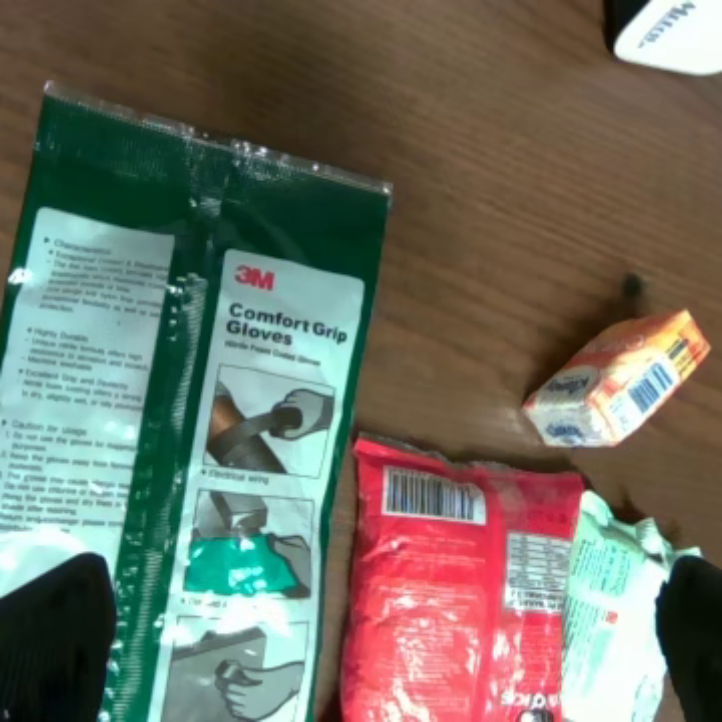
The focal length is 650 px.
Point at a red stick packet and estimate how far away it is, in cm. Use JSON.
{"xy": [460, 574], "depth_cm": 26.3}
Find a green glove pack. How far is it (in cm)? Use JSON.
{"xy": [197, 259], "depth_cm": 25.5}
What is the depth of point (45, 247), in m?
0.24
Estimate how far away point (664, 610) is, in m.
0.09
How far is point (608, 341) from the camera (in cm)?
31.0
